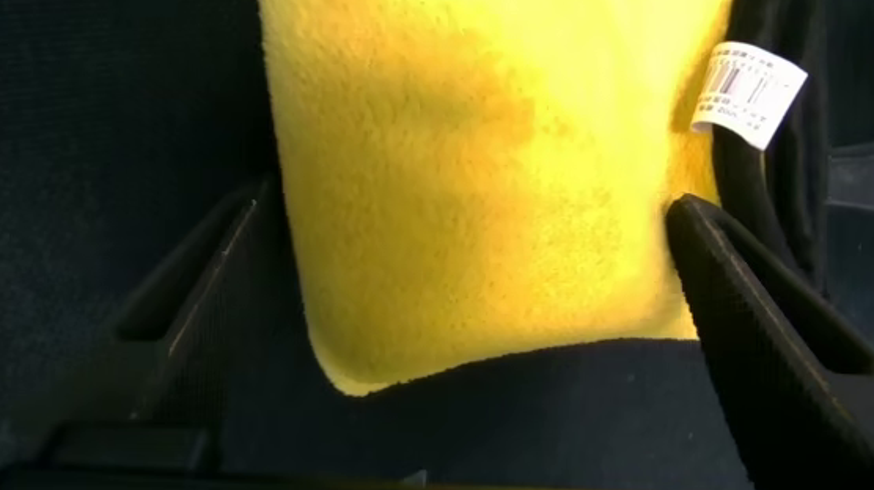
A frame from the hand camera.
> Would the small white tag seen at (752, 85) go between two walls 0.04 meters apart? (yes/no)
Yes.
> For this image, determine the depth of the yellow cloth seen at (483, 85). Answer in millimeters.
Approx. 98 millimeters.
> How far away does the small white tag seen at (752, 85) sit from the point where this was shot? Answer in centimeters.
Approx. 12.0 centimeters.
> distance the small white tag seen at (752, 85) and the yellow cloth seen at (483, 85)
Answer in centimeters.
Approx. 7.1 centimeters.
